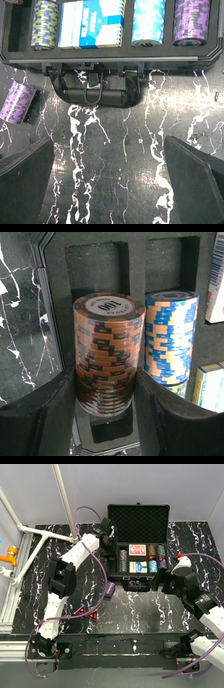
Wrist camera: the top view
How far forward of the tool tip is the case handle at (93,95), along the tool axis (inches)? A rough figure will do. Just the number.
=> 5
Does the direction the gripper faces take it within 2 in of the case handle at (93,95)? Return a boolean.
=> false
